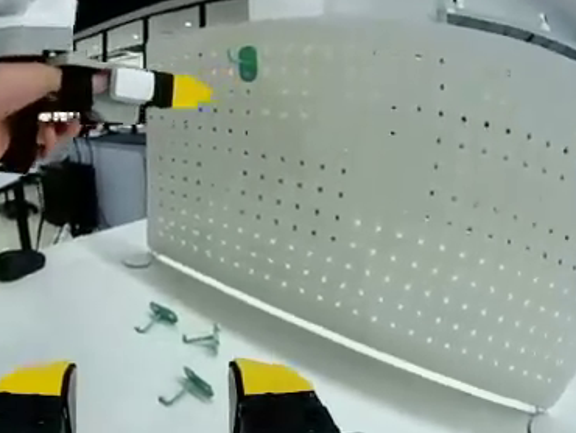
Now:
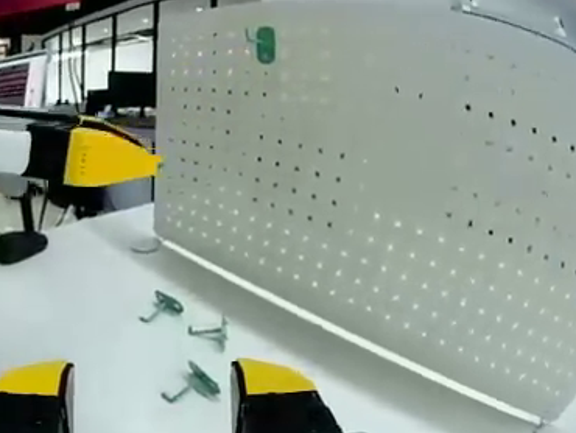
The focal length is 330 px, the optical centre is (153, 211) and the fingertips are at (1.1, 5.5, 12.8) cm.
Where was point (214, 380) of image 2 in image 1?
[208, 383]
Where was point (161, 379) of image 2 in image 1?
[157, 384]
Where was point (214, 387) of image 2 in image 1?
[208, 390]
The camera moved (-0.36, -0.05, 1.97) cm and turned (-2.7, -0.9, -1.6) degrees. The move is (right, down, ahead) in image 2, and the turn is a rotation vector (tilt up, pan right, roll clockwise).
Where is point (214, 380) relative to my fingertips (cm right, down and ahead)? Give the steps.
Same point in image 1: (208, 383)
Lens distortion: too large to triangulate
Estimated depth ≈ 28.5 cm
Right of the camera ≈ 5.9 cm
Down from the camera ≈ 16.4 cm
Offset = (right, down, depth) - fingertips = (5.9, 16.4, 28.5) - (1.1, 5.5, 12.8) = (4.8, 10.9, 15.7) cm
Would closing now pinch that exact spot? no
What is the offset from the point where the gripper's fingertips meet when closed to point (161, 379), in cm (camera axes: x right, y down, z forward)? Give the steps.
Same point in image 1: (157, 384)
Lens distortion: too large to triangulate
Estimated depth ≈ 28.6 cm
Right of the camera ≈ 0.7 cm
Down from the camera ≈ 16.1 cm
Offset = (right, down, depth) - fingertips = (0.7, 16.1, 28.6) - (1.1, 5.5, 12.8) = (-0.4, 10.6, 15.8) cm
Would closing now pinch that exact spot? no
